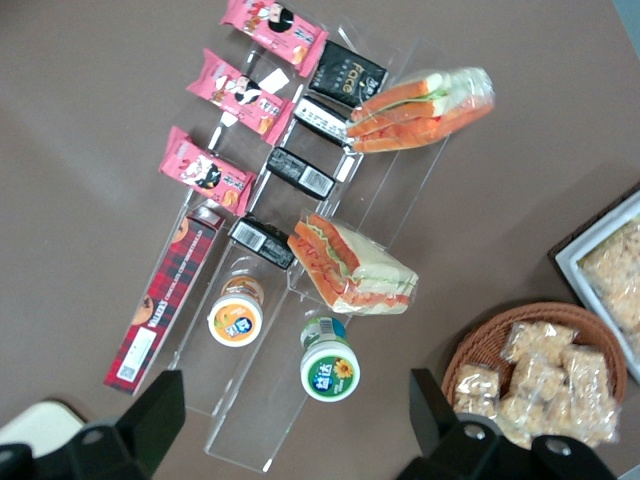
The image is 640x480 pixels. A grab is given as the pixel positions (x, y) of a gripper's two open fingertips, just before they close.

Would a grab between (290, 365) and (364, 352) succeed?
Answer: Yes

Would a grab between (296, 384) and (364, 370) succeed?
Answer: Yes

